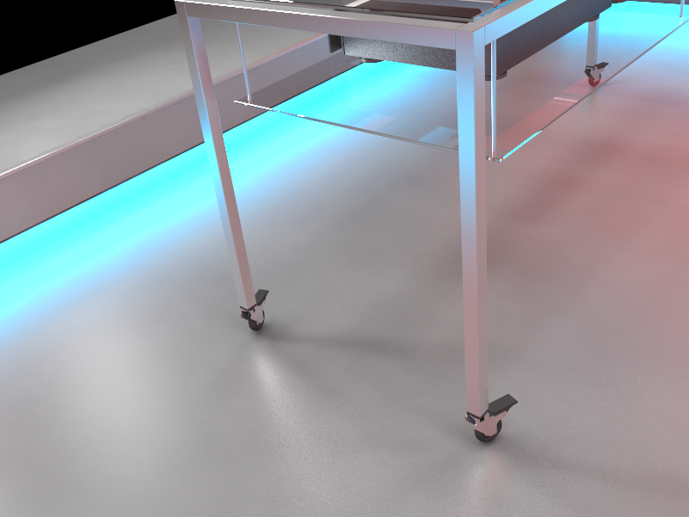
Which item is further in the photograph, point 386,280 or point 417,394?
point 386,280

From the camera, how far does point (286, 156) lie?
2.29 m

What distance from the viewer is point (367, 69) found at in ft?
4.61

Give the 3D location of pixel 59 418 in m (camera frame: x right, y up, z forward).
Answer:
(-0.53, -0.30, 1.40)

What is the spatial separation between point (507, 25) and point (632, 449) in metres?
0.69

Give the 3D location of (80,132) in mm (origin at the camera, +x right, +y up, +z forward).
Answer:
(-684, 328, 1947)

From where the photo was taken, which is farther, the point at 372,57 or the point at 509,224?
the point at 509,224

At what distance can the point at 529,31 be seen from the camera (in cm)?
129

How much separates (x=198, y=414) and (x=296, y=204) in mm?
788

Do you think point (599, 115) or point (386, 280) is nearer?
point (386, 280)

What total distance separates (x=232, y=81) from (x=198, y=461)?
1.28 meters

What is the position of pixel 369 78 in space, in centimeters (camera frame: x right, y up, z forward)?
(4, 32, 136)

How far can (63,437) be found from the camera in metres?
1.35

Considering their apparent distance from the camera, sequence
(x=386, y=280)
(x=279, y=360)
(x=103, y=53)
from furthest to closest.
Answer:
1. (x=103, y=53)
2. (x=386, y=280)
3. (x=279, y=360)

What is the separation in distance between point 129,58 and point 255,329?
135 cm

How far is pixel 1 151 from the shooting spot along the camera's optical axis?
1.89 metres

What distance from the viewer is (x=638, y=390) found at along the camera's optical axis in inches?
51.6

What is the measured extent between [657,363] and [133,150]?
1378 mm

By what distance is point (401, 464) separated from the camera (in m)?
1.22

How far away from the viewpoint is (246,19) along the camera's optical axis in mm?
1109

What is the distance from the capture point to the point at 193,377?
1458 millimetres

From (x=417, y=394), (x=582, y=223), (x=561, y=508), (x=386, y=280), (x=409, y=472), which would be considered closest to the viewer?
(x=561, y=508)

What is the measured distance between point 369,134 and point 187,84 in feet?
1.88
